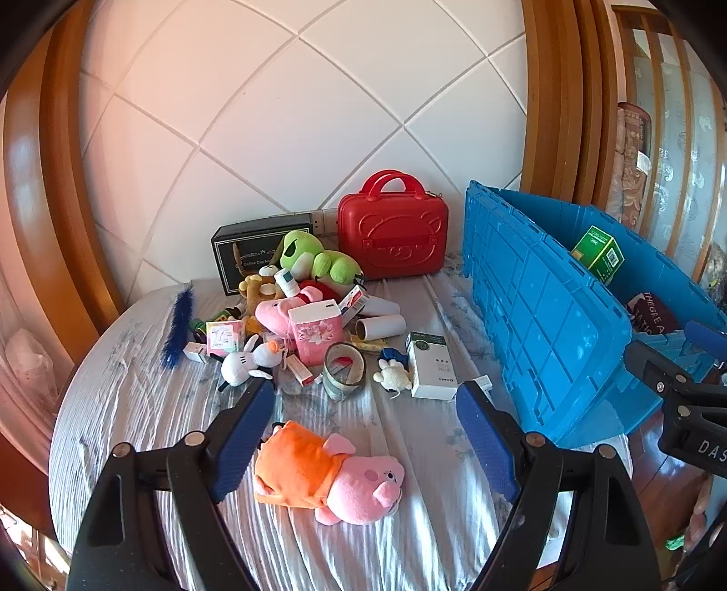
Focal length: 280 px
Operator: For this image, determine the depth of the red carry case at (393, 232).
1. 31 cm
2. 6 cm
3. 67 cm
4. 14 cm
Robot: 3
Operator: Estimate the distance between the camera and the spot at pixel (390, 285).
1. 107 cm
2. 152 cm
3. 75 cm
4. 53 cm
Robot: 3
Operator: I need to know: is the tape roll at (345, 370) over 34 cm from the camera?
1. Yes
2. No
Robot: 1
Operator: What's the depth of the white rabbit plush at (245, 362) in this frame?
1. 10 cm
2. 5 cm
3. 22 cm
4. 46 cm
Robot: 4
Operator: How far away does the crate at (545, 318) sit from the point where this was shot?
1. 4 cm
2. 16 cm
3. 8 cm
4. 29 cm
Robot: 4
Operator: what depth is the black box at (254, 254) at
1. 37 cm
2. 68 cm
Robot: 2
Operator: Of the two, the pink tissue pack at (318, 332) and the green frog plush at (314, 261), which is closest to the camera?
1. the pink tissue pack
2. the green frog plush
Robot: 1
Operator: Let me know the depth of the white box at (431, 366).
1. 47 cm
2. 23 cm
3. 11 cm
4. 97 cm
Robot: 1
